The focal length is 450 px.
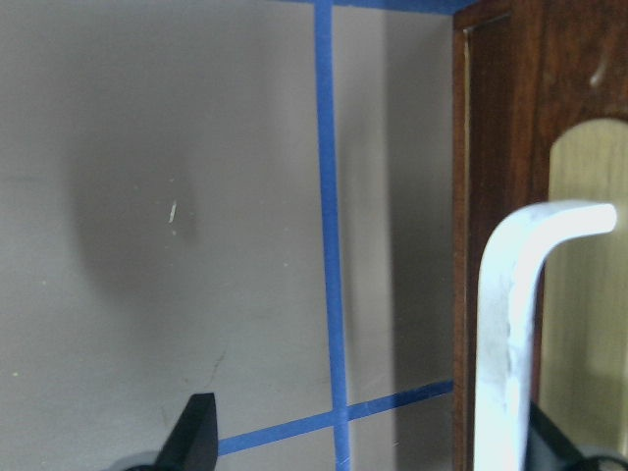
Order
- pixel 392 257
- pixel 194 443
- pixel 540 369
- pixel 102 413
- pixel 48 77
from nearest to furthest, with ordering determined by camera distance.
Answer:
pixel 194 443, pixel 540 369, pixel 48 77, pixel 102 413, pixel 392 257

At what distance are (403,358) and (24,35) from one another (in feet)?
0.867

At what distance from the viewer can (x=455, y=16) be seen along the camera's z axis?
0.867 ft

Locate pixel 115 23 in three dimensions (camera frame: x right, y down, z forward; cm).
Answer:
(-9.0, -9.6, 20.4)

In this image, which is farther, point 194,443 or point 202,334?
point 202,334

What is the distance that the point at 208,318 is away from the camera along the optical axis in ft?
0.796

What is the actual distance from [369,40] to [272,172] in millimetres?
91

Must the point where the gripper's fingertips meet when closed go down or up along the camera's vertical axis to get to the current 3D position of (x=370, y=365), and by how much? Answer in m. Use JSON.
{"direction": "down", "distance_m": 0.023}

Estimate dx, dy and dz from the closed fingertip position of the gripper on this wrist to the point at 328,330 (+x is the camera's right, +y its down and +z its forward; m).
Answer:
(-0.006, -0.002, 0.110)

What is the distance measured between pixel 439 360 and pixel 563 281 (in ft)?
0.543

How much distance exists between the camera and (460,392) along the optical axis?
303 mm

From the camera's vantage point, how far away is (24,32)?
192 millimetres

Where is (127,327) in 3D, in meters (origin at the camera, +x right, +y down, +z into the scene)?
(-0.095, 0.045, 0.228)

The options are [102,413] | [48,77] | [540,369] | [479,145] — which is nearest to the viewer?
[540,369]

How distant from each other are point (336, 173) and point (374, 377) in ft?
0.431

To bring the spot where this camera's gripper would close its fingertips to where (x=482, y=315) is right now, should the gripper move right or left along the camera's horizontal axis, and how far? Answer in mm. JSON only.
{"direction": "right", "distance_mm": 38}

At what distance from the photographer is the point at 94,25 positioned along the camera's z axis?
0.660ft

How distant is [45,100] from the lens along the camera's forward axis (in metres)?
0.199

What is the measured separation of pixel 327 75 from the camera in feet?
0.803

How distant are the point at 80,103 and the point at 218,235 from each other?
0.285 ft

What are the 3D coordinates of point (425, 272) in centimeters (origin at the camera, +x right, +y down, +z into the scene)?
(6.9, 2.2, 28.9)

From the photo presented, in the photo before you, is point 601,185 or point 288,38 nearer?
point 601,185

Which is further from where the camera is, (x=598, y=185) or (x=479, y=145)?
(x=479, y=145)

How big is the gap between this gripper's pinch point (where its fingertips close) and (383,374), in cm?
13.7

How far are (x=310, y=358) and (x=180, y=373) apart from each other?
0.244 feet

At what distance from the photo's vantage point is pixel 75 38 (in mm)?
199

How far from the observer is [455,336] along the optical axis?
0.301m
